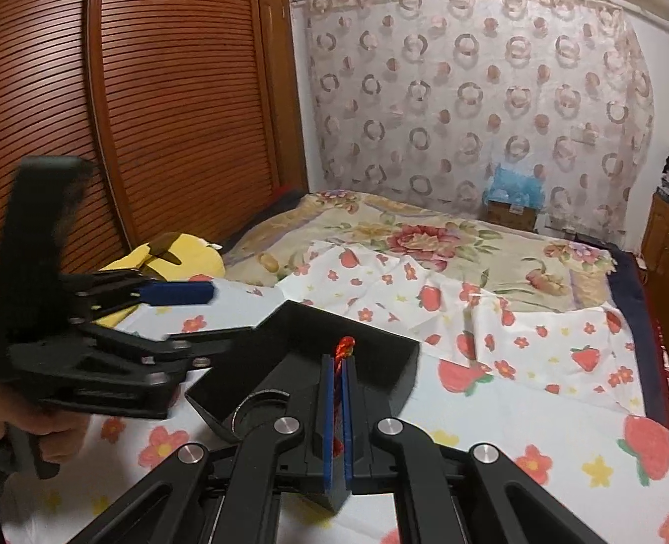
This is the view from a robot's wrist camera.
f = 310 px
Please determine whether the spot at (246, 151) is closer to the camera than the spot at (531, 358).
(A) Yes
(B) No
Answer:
(B) No
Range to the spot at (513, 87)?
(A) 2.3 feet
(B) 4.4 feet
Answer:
(B) 4.4 feet
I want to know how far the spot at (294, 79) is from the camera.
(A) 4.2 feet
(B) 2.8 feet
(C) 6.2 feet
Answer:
(C) 6.2 feet
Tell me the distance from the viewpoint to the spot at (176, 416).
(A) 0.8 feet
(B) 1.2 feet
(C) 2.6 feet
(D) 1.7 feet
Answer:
(A) 0.8 feet
